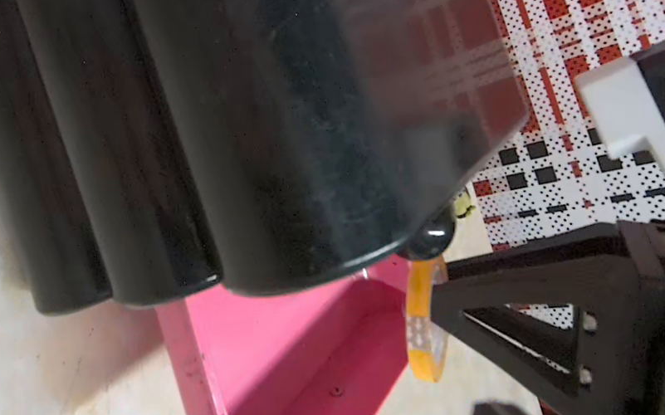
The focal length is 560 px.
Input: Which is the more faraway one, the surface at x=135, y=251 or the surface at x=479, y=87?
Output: The surface at x=479, y=87.
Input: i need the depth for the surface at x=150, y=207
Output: 17.7 centimeters.
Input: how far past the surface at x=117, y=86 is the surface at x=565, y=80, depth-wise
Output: 56.5 centimeters.
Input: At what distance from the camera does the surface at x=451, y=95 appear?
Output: 20.4 centimeters.
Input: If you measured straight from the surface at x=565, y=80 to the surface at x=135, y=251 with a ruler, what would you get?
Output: 66.6 centimeters.
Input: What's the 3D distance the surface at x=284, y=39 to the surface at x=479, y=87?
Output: 10.9 centimeters.
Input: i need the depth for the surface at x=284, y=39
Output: 14.4 centimeters.
